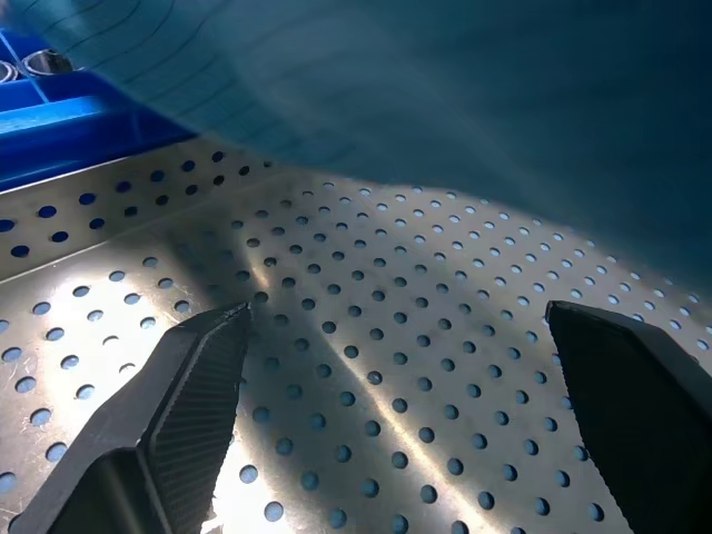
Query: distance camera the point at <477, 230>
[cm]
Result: about 26.6 cm
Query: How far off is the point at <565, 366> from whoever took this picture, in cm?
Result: about 9.3 cm
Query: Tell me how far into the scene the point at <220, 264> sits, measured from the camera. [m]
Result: about 0.216 m
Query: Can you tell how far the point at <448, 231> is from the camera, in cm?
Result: about 26.1 cm
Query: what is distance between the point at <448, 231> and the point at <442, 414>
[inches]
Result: about 4.5 in
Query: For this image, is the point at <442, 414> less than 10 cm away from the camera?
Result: no
